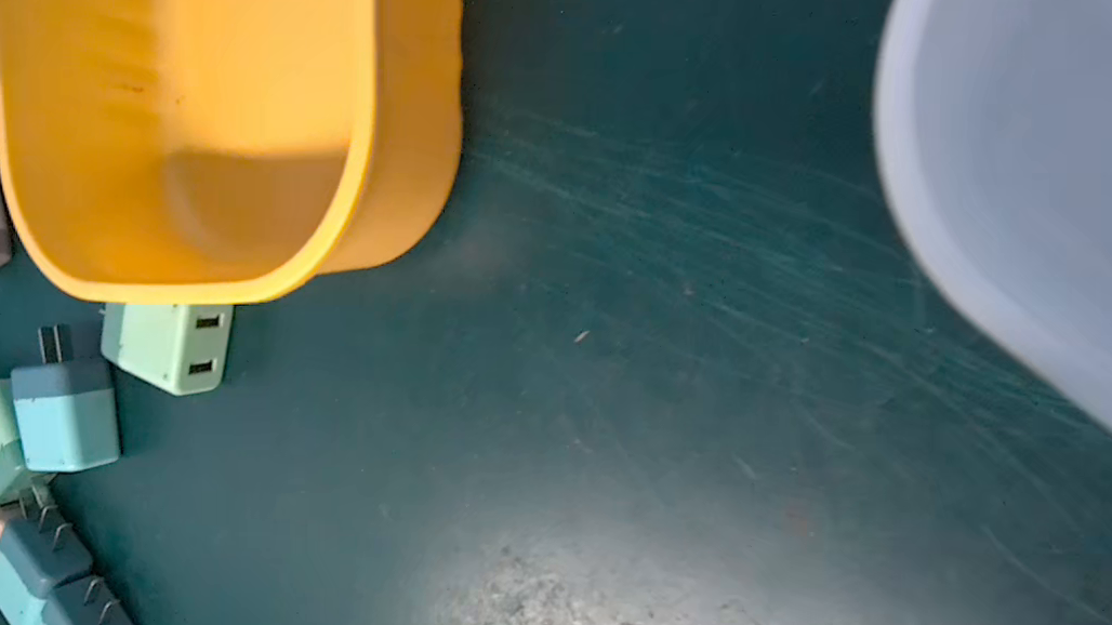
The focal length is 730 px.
- I'd like to know the width of the teal plug @ (63, 394). Give it in mm. Roughly is fine. Digits only.
= 45
- Compute the depth of the teal plug @ (63, 394) in camera coordinates. Give it in mm. Roughly is fine. Digits only.
= 320
- I'm curious how long the teal plug @ (63, 394) is. Give it in mm. Roughly is fine. Digits only.
= 63
